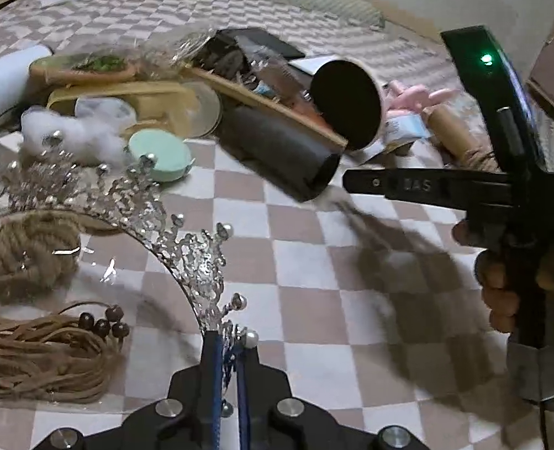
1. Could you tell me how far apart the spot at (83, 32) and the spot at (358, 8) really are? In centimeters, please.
Around 87.0 centimeters
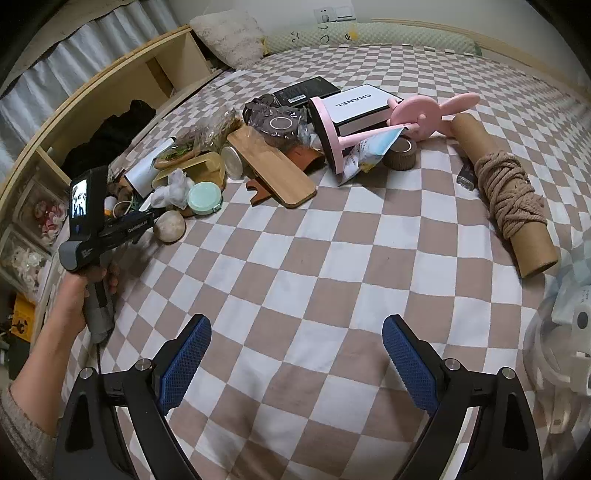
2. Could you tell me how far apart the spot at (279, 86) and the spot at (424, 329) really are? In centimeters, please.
Around 59.7 centimeters
